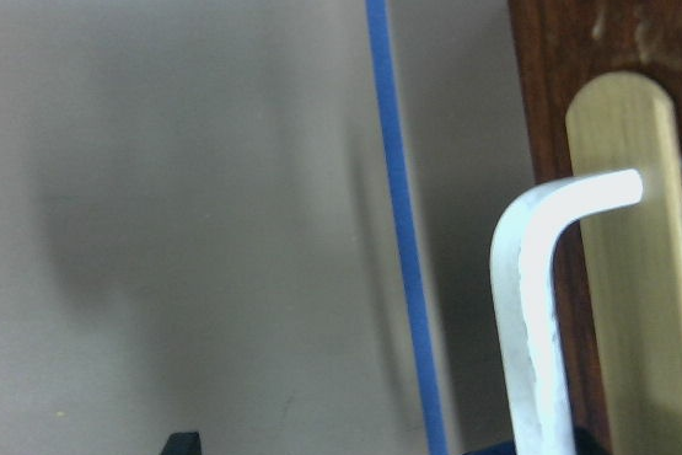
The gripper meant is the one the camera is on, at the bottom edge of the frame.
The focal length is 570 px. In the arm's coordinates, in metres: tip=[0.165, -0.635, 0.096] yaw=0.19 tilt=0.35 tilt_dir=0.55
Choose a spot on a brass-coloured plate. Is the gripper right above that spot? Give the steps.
Brass-coloured plate: at (637, 309)
Going straight down, the gripper lands at: (285, 368)
Error right in the image ~ 0.055 m
Error up in the image ~ 0.038 m
Image right, in the arm's axes = (cos(yaw), sin(yaw)) = (cos(0.19), sin(0.19)) = (0.982, 0.189)
Image up, in the arm's axes = (-sin(yaw), cos(yaw)) = (-0.189, 0.982)
Move = error right * image right + error up * image up = 0.055 * (0.982, 0.189) + 0.038 * (-0.189, 0.982) = (0.047, 0.048) m
Target = tip + move = (0.165, -0.635) + (0.047, 0.048) = (0.212, -0.587) m
Distance to move = sqrt(0.047**2 + 0.048**2) = 0.067 m
Lined up (within 0.02 m)? 0.067 >= 0.02, so no
